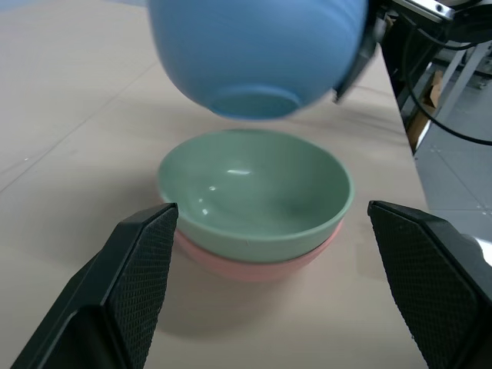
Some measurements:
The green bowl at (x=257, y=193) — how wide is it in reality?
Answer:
Somewhere near 12.9 cm.
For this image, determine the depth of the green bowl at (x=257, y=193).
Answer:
Estimated at 26.9 cm.
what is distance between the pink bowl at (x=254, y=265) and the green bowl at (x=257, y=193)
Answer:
Roughly 9.8 cm.
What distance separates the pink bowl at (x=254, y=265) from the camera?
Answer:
About 18.0 cm from the camera.
